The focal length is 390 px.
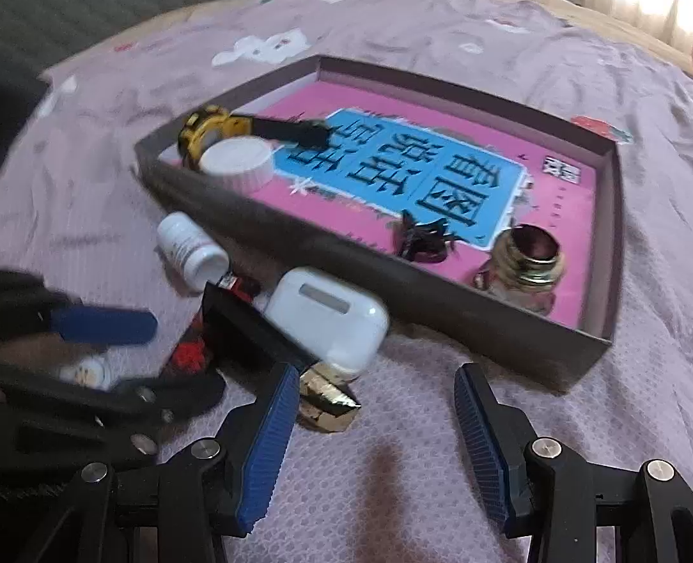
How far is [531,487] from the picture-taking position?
6.7cm

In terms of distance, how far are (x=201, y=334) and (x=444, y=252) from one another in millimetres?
128

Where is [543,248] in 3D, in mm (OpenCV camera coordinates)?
(88, -14, 161)

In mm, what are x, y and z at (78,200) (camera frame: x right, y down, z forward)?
(-204, -59, 244)

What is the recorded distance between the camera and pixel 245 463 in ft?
0.248

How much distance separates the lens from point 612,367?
0.157 meters

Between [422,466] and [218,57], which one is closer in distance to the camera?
[422,466]

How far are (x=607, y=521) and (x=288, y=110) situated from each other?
0.350 meters

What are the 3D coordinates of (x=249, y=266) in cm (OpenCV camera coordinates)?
(-5.4, -0.8, 21.4)

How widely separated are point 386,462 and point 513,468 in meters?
0.088

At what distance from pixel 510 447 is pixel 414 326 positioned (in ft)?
0.350

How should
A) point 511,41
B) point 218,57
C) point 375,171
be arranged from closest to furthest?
point 375,171 → point 218,57 → point 511,41

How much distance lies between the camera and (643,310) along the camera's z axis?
0.582ft

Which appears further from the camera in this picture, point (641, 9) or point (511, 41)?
point (641, 9)

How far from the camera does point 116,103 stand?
35.0 cm

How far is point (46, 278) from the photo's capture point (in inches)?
7.64

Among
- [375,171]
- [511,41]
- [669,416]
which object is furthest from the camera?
[511,41]

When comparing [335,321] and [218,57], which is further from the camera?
[218,57]

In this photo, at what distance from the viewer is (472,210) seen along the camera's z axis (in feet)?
0.762

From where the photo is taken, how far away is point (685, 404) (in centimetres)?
14.2

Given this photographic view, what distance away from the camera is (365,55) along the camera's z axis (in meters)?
0.446

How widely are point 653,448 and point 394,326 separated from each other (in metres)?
0.138

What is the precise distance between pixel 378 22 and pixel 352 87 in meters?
0.292
